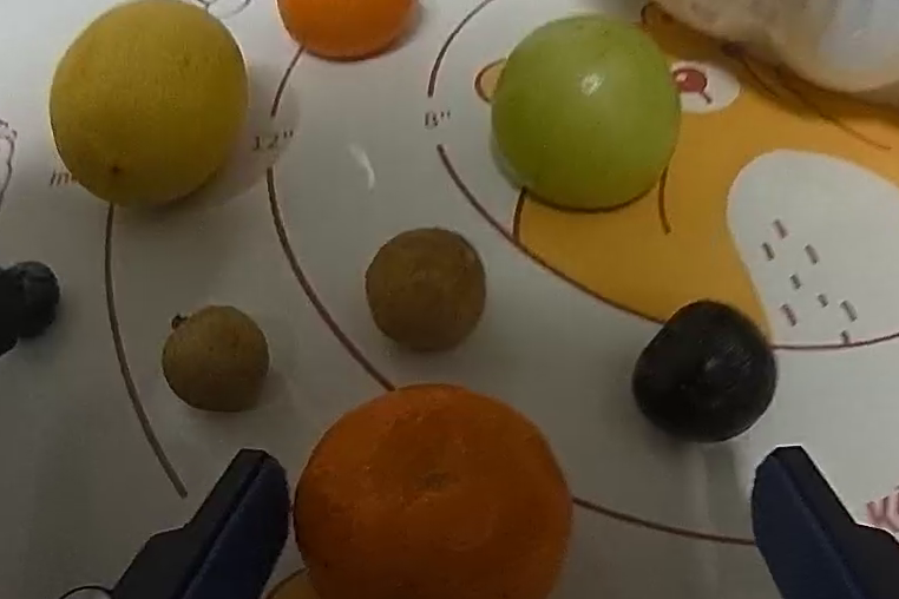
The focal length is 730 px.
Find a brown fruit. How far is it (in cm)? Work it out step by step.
Position in the image: (426, 285)
Edge pixels: (425, 229), (425, 351)
Size in the image = 351 - 229 = 122 px
True size ≈ 2.6 cm
Distance = focal length × true size / size in the image = 730 × 2.6 / 122 = 15.6 cm
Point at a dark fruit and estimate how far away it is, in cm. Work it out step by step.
Position in the image: (708, 366)
Edge pixels: (661, 428), (753, 324)
Size in the image = √((753 - 661)² + (428 - 324)²) = 139 px
True size ≈ 2.7 cm
Distance = focal length × true size / size in the image = 730 × 2.7 / 139 = 14.2 cm
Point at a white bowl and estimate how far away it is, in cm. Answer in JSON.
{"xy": [852, 20], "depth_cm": 16.5}
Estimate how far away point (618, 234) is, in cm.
18.5
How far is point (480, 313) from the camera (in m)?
0.155
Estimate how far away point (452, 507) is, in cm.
10.2
